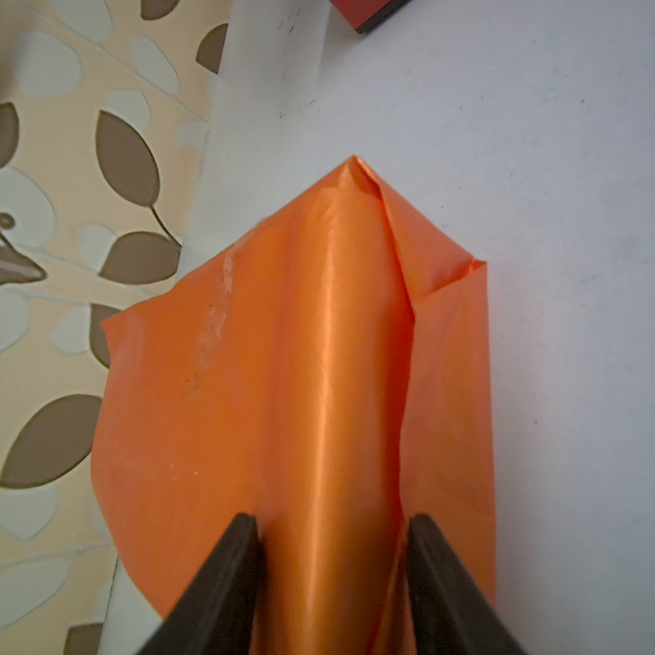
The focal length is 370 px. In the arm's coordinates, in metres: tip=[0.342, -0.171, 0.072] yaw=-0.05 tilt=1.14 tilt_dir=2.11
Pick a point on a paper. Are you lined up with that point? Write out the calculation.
Paper: pixel (322, 369)
Going straight down, the gripper lands at: (331, 538)
Error right in the image ≈ 0.013 m, after correcting for the viewing angle (in raw pixels, the point is left of the landing spot)
Error up in the image ≈ 0.037 m
Image right, in the arm's axes = (cos(yaw), sin(yaw)) = (cos(-0.05), sin(-0.05)) = (0.999, -0.050)
Image up, in the arm's axes = (-sin(yaw), cos(yaw)) = (0.050, 0.999)
Move = error right × image right + error up × image up = 0.013 × (0.999, -0.050) + 0.037 × (0.050, 0.999) = (0.015, 0.036) m
Goal = tip + move = (0.342, -0.171) + (0.015, 0.036) = (0.357, -0.135) m
Distance to move = √(0.015² + 0.036²) = 0.039 m
Lined up (within 0.02 m)? 0.039 ≥ 0.02, so no
